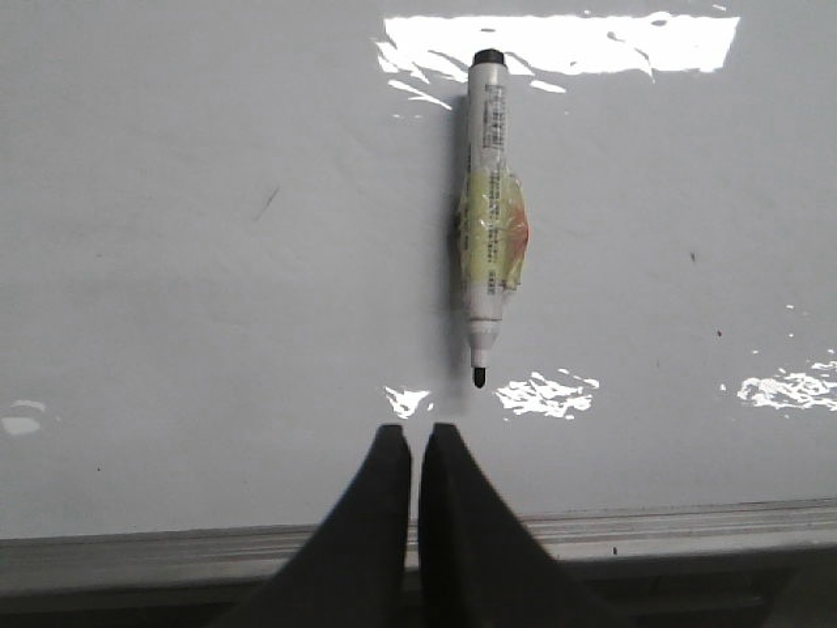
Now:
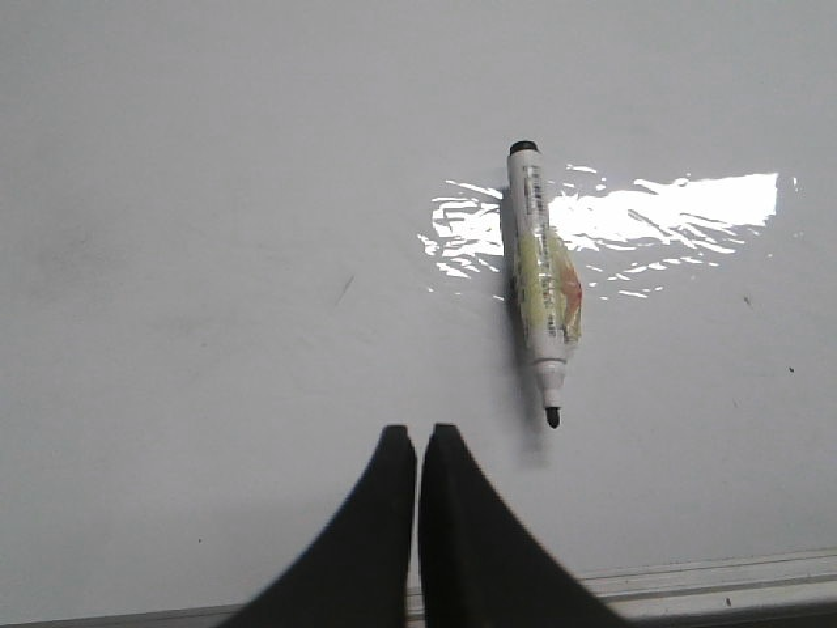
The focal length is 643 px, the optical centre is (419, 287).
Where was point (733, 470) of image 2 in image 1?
[642, 428]
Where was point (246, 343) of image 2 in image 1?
[148, 258]
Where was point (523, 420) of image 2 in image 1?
[449, 366]
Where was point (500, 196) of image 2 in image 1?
[454, 107]
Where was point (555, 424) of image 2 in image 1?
[480, 384]
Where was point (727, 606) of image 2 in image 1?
[613, 554]
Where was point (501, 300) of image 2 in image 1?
[441, 233]
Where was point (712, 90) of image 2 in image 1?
[708, 1]
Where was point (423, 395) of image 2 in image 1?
[346, 333]
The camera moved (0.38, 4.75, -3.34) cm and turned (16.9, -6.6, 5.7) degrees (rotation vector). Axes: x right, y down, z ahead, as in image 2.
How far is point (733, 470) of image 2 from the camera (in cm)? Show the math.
Match in image 1: (642, 428)
Lens distortion: small
Corrected for the turn = (642, 428) rotated by (-16.9, 6.6, -5.7) degrees = (788, 629)
Parallax in y = 629 - 470 = 159 px
Pixels from centre = 629 - 287 = 342 px
Depth = (focal length · move down - pixels from centre · move ahead) / parallax = (643 · 4.75 - 342 · (-3.34)) / 159 = (3054.25 - (-1142.28)) / 159 = 4196.53 / 159 = 26.4 cm
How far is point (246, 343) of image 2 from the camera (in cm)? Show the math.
Match in image 1: (148, 258)
Lens distortion: small
Corrected for the turn = (148, 258) rotated by (-16.9, 6.6, -5.7) degrees = (232, 472)
Parallax in y = 472 - 343 = 129 px
Pixels from centre = 472 - 287 = 185 px
Depth = (focal length · move down - pixels from centre · move ahead) / parallax = (643 · 4.75 - 185 · (-3.34)) / 129 = (3054.25 - (-617.9)) / 129 = 3672.15 / 129 = 28.5 cm
